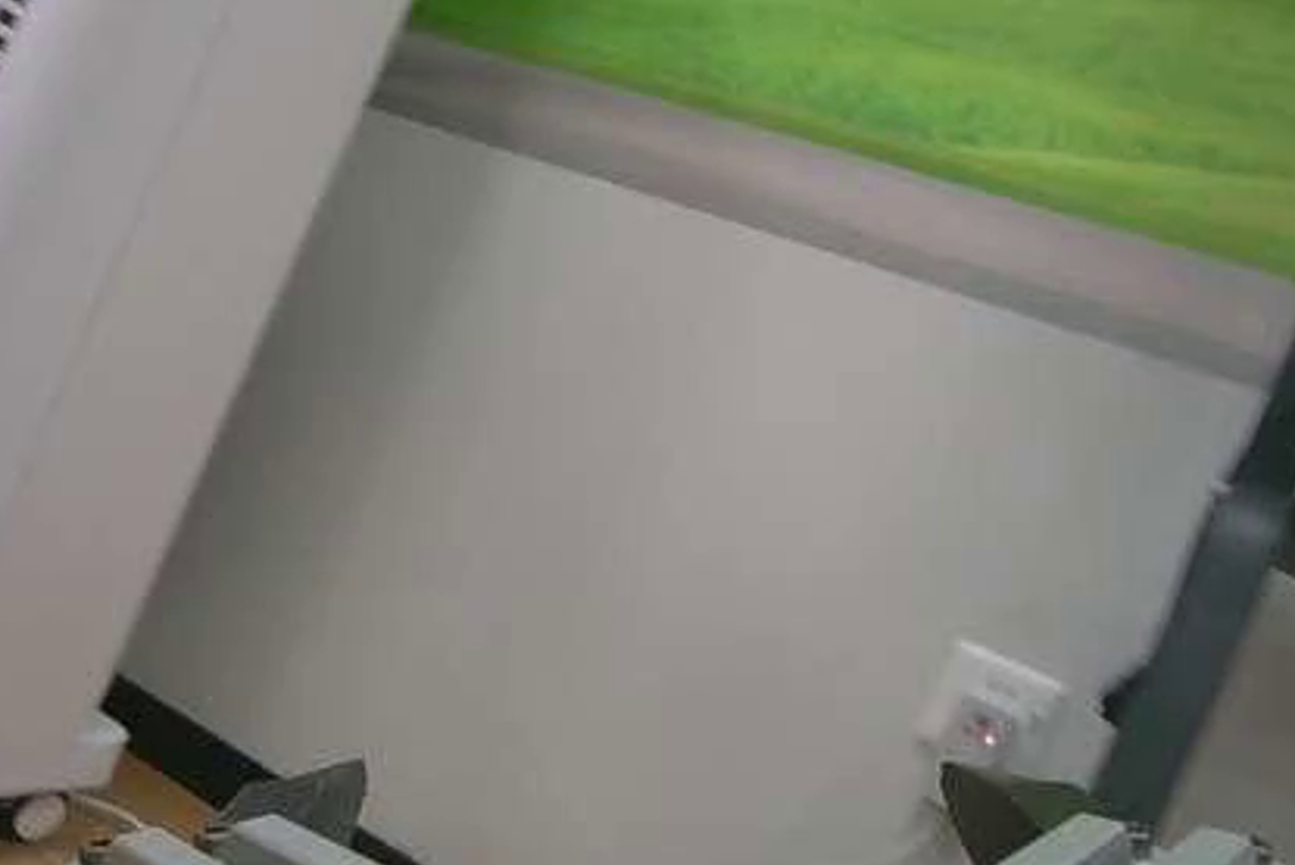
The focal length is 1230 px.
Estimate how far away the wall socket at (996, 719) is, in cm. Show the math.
Physical size ≈ 8.4 cm
Opposite edges: (934, 690), (1041, 740)
Size in the image = √((1041 − 934)² + (740 − 690)²) = 118 px
Distance = focal length × physical size ÷ size in the image = 1230 × 8.4 ÷ 118 = 87.6 cm
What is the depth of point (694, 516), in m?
1.024
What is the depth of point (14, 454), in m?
0.745
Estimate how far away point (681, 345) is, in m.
1.051
